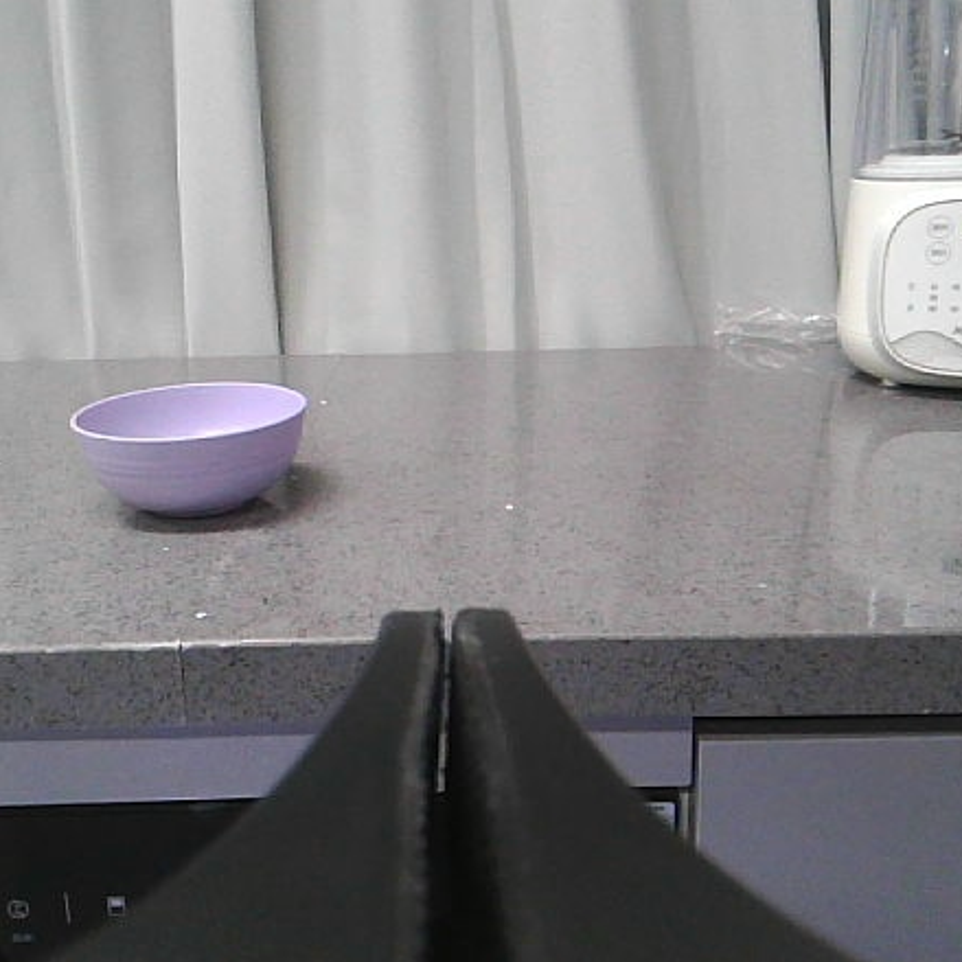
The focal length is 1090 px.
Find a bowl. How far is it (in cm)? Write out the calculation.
Pixel: (180, 448)
Edge pixels: (86, 456), (296, 443)
Size in the image = sqrt((296 - 86)^2 + (456 - 443)^2) = 210 px
Actual size: about 11.3 cm
Distance = focal length * actual size / size in the image = 1090 * 11.3 / 210 = 58.7 cm
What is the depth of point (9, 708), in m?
0.482
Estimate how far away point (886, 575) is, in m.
0.527
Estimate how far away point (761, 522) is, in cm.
59.7
